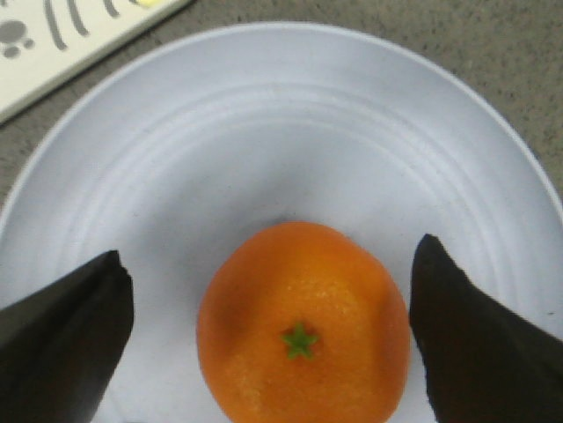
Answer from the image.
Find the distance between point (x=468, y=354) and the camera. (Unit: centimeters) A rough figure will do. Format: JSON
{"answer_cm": 8}
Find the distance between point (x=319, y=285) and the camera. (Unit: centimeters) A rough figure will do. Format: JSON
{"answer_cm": 13}
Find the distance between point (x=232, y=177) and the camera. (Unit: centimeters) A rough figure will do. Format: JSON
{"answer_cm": 20}
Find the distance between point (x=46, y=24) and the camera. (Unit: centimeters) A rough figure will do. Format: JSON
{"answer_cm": 21}
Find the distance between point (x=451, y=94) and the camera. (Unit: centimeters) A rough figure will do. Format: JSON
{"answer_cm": 18}
